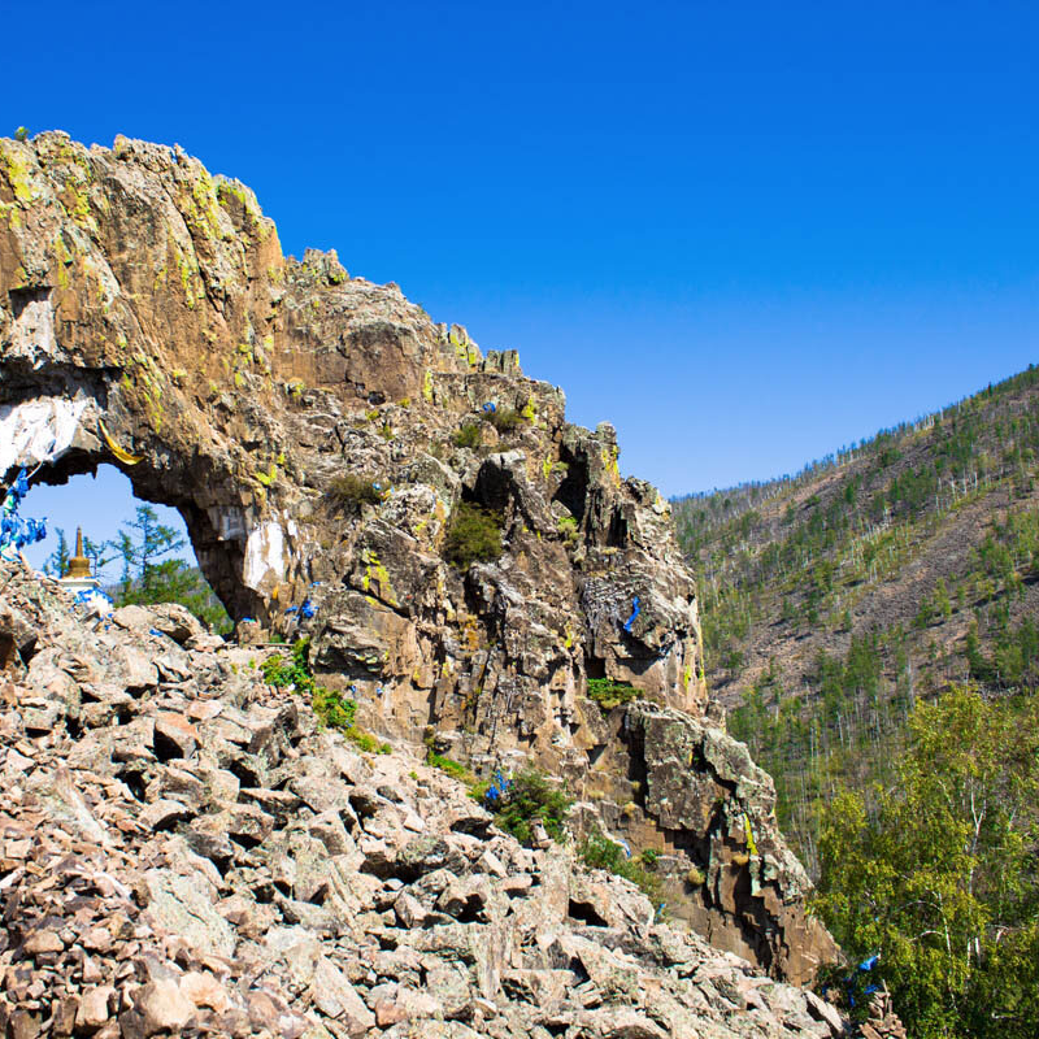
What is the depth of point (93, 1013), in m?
6.215
